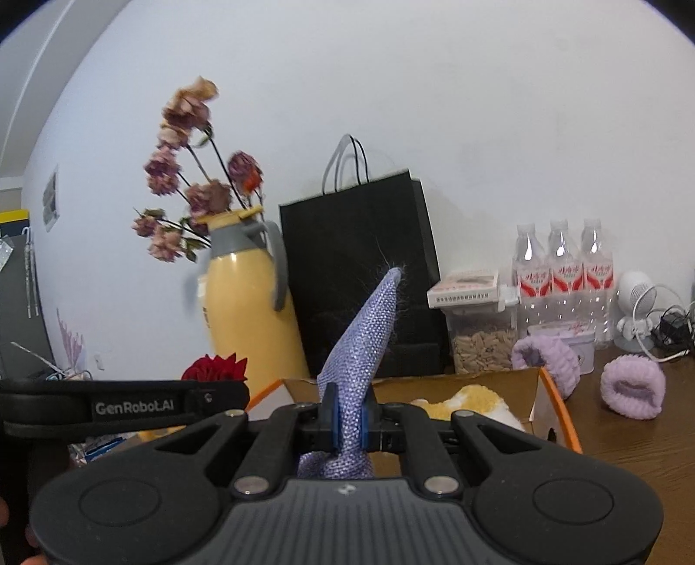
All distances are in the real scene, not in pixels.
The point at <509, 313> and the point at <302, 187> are 461 mm apart.
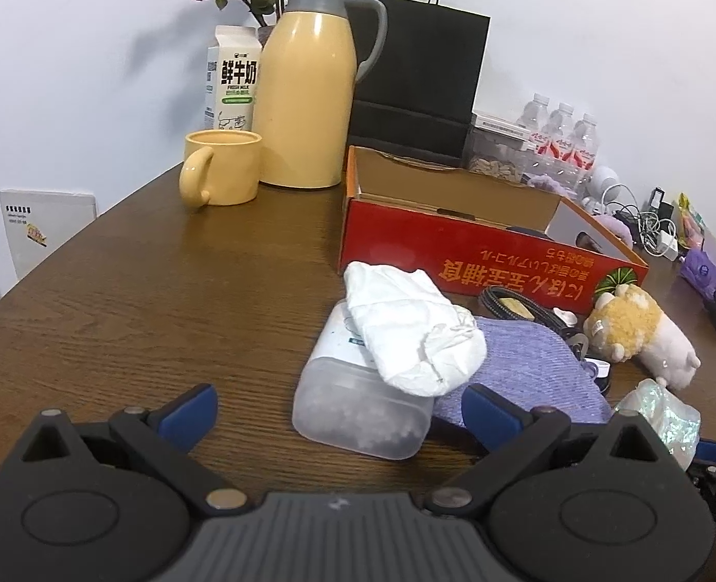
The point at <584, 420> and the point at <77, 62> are 1058 mm apart.
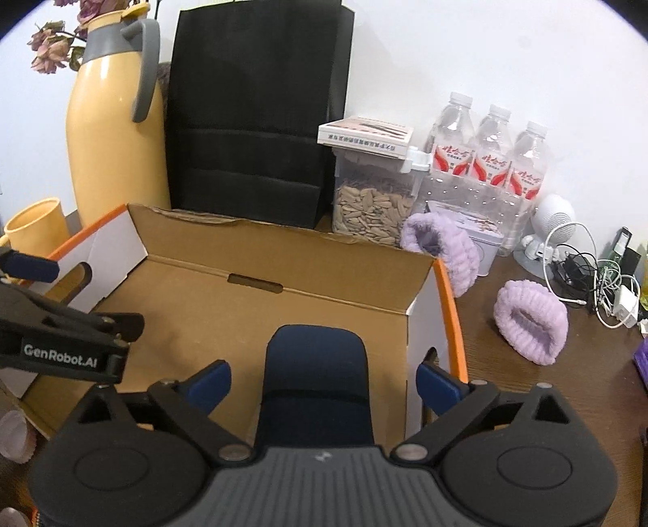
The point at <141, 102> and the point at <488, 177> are 441 mm apart.
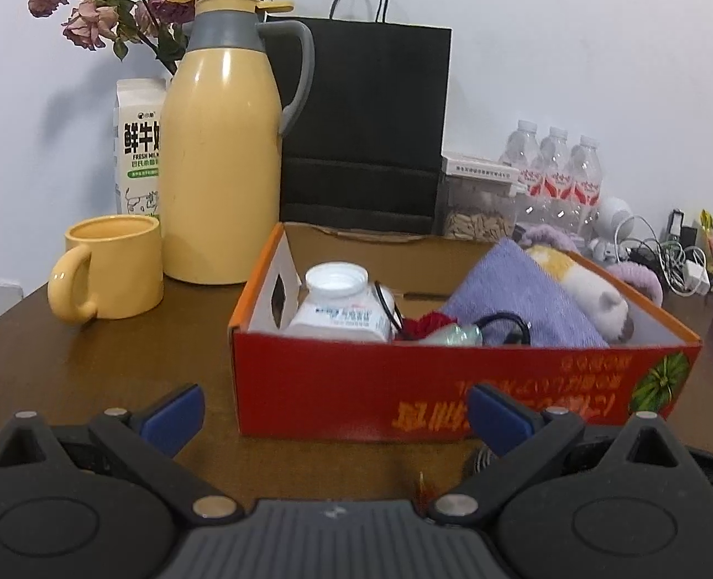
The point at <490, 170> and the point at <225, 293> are 344 mm apart.
